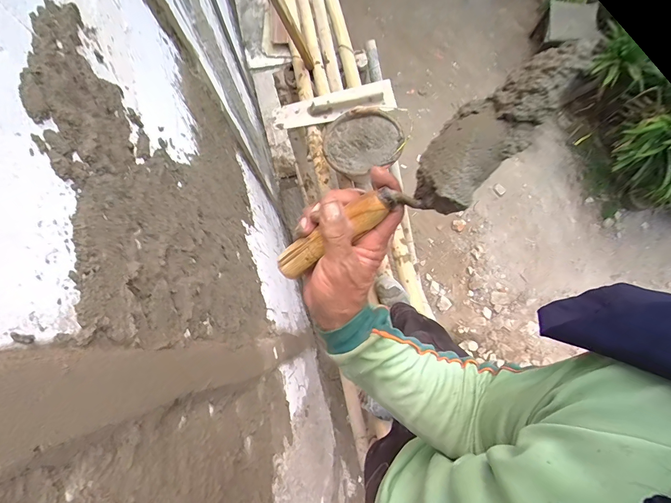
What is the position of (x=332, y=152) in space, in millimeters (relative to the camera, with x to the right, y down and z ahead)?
(-9, -384, 1356)

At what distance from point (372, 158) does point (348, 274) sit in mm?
1081

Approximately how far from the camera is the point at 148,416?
17.87 inches

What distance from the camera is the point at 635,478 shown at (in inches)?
7.22

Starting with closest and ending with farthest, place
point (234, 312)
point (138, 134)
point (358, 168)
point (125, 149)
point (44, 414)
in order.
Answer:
point (44, 414) < point (125, 149) < point (138, 134) < point (234, 312) < point (358, 168)

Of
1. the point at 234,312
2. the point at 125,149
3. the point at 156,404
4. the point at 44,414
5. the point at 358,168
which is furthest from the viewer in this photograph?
the point at 358,168

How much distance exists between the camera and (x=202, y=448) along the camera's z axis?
0.59m

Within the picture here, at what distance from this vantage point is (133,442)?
418 millimetres

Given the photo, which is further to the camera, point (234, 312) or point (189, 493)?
point (234, 312)

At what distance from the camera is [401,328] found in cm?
100.8

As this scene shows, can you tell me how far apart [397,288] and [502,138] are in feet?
3.70

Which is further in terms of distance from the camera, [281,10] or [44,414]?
[281,10]

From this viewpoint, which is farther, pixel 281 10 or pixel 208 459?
pixel 281 10

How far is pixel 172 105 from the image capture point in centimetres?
92.8

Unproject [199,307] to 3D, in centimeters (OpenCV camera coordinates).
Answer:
(-28.4, 11.7, 73.1)

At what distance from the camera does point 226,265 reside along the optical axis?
102.7 centimetres

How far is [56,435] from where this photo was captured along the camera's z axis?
0.30 meters

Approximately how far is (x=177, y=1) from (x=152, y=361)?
1.40m

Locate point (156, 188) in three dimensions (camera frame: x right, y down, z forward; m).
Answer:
(-0.348, -0.123, 0.681)

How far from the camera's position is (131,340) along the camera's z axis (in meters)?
0.47

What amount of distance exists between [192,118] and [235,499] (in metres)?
1.01

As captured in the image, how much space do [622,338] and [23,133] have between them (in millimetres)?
582

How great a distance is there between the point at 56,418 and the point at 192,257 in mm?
495
